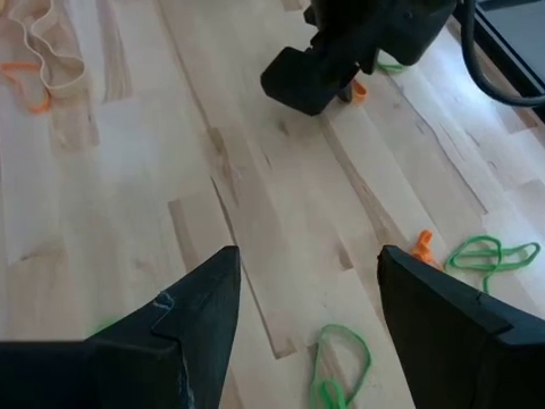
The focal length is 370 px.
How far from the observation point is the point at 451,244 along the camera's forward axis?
322 millimetres

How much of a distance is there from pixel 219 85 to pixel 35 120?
0.18m

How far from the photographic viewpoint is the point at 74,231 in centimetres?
31.1

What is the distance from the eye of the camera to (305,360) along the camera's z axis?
27.4 centimetres

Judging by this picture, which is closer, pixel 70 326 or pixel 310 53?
pixel 70 326

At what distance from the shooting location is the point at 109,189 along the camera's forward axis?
12.98 inches

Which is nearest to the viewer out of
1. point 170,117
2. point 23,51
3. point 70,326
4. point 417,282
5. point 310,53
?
point 417,282

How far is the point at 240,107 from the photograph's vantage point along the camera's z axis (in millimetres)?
378

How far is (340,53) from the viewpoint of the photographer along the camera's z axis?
0.31 metres

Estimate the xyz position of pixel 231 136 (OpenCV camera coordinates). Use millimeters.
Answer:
(-40, -66, 362)

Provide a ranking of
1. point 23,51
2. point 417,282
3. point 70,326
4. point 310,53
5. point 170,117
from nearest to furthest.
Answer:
1. point 417,282
2. point 70,326
3. point 310,53
4. point 170,117
5. point 23,51

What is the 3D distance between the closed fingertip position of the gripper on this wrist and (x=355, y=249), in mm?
217

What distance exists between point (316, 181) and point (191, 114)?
0.14 metres

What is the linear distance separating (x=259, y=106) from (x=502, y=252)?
0.880 ft

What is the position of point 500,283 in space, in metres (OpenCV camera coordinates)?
(0.195, 0.067, 0.308)

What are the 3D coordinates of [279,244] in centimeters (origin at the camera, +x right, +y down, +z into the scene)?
(0.7, 3.4, 31.5)

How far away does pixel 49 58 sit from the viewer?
0.40 m

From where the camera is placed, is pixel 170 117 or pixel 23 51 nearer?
pixel 170 117

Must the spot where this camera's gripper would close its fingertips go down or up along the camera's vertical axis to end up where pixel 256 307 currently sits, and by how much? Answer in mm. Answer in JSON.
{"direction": "down", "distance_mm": 63}

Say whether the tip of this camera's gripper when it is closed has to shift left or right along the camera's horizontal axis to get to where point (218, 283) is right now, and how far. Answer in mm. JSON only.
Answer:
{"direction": "left", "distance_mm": 25}

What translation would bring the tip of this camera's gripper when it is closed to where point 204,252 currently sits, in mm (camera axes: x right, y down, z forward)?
(-69, 22, 199)

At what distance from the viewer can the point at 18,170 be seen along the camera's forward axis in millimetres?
333

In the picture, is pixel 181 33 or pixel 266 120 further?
pixel 181 33

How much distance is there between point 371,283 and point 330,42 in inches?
7.98

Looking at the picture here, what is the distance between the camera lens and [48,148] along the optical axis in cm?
34.5

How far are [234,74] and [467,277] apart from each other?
30.4 cm

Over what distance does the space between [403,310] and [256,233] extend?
235 millimetres
